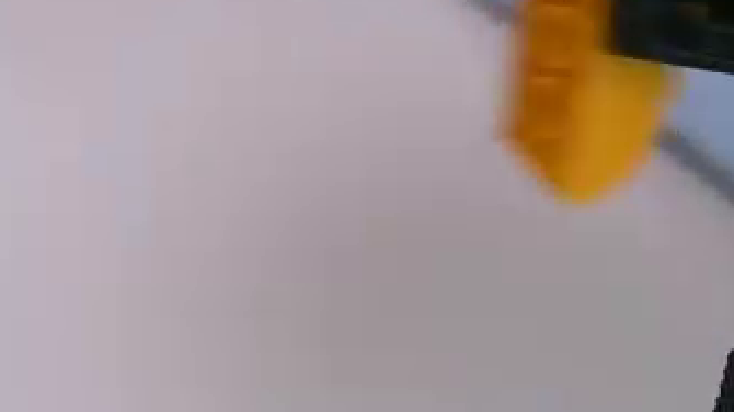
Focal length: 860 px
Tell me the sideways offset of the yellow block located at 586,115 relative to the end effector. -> right 5.5cm
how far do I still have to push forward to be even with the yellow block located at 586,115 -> 8.2cm
